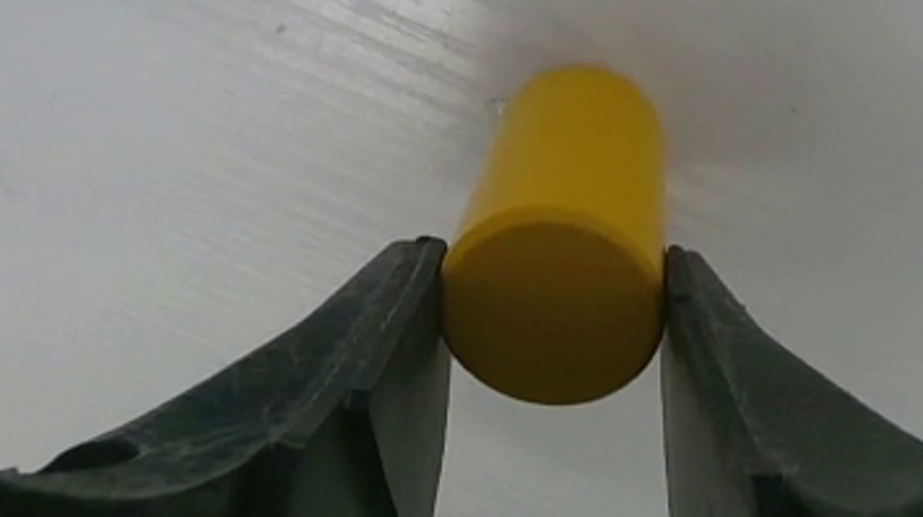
Q1. I'm wondering whether the yellow cylinder is less wide than 14 millimeters.
A1. no

Q2. If I'm looking through this camera, how far away is the yellow cylinder? Reply in plain English.
A2. 128 millimeters, roughly.

